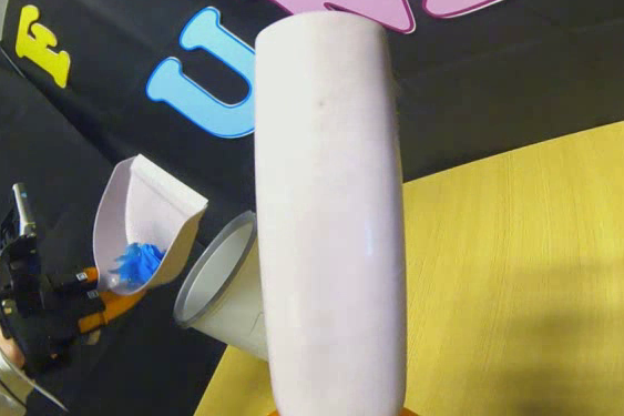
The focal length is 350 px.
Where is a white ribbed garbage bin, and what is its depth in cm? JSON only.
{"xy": [224, 292], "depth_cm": 47.2}
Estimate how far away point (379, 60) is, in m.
0.088
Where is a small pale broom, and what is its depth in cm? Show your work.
Pixel: (330, 247)
Endpoints: (264, 322), (406, 318)
Apparent size = √((406 − 264)² + (322 − 318)²) = 142 px
True size ≈ 3.8 cm
Depth = focal length × true size ÷ apparent size = 350 × 3.8 ÷ 142 = 9.4 cm
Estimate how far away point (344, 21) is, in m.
0.082
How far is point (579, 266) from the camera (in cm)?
37.5
